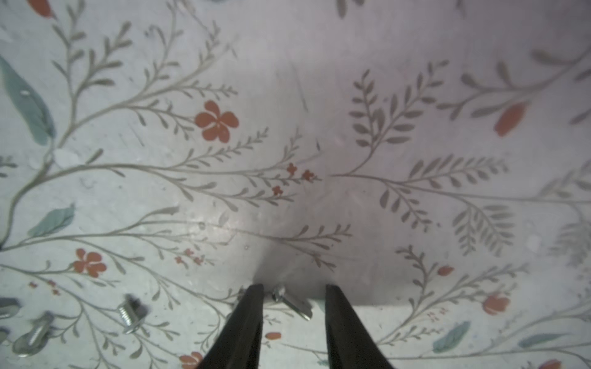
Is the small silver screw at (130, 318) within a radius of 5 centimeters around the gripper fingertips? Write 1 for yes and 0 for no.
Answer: 0
